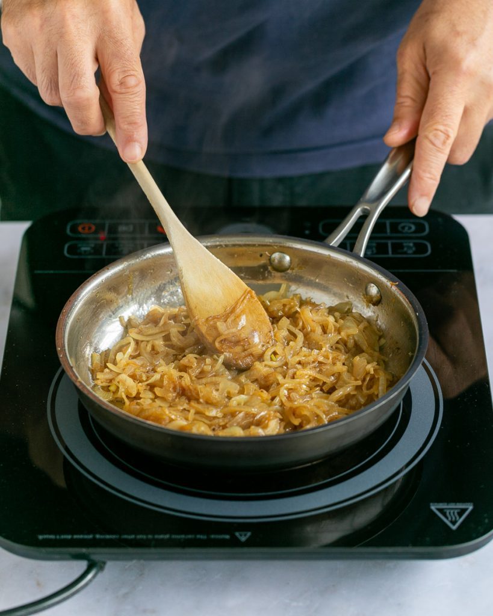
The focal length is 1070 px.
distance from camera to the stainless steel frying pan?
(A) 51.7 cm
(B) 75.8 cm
(B) 75.8 cm
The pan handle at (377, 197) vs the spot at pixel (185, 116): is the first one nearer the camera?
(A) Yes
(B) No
(A) Yes
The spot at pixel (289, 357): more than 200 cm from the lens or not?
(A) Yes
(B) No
(B) No
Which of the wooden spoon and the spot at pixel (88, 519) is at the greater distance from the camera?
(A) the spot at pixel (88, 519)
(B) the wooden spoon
(B) the wooden spoon
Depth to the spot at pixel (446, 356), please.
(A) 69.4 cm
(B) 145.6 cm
(A) 69.4 cm
